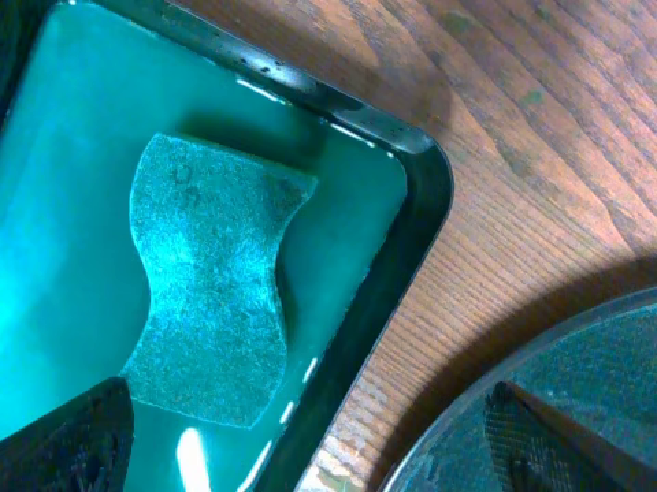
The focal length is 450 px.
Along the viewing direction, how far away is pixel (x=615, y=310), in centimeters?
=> Estimated at 21.3cm.
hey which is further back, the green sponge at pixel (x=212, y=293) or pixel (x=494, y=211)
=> Pixel (x=494, y=211), it's more distant.
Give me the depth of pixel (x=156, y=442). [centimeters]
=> Roughly 21.5cm from the viewpoint.
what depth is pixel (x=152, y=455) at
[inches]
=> Its depth is about 8.5in.
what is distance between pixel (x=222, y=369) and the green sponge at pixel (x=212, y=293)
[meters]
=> About 0.033m.
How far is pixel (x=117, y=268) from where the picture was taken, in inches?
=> Looks like 7.9in.
